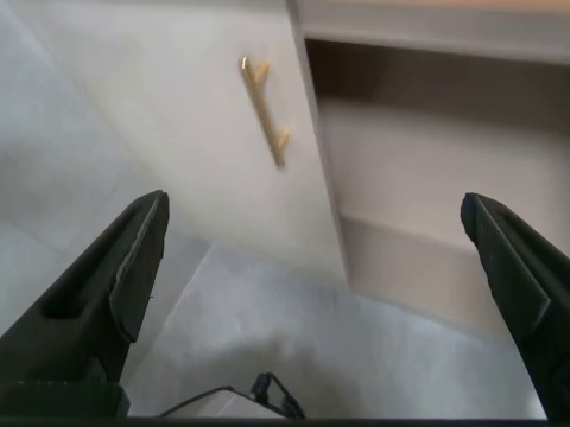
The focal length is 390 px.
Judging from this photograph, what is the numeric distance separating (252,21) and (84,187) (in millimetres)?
547

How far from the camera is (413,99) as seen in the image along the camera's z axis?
0.648 metres

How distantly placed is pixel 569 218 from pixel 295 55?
17.52 inches

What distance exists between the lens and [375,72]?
2.254 ft

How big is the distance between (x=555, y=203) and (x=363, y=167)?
272mm

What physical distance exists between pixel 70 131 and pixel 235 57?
1.441 ft

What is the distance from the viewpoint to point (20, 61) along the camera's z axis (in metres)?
0.536

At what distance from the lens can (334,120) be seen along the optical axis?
0.680 meters

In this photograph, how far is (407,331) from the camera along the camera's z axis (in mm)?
891

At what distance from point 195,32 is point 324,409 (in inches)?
30.72

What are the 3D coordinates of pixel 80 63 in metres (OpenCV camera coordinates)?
(-0.250, -0.184, 0.470)

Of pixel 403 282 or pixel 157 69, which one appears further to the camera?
pixel 403 282

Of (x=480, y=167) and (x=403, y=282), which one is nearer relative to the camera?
(x=480, y=167)

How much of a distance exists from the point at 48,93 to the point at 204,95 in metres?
0.325

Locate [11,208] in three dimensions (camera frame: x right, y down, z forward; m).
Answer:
(-0.430, -0.008, 0.605)

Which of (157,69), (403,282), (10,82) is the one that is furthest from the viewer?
(403,282)

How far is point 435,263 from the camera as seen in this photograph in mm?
825

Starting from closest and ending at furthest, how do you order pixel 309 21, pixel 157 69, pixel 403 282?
1. pixel 309 21
2. pixel 157 69
3. pixel 403 282

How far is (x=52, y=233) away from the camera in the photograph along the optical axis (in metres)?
0.681

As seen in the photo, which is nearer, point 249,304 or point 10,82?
point 10,82

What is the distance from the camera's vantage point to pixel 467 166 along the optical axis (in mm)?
577

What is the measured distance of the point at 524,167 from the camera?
0.550 m

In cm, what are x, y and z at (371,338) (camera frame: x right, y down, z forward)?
(19.9, 29.1, 89.4)
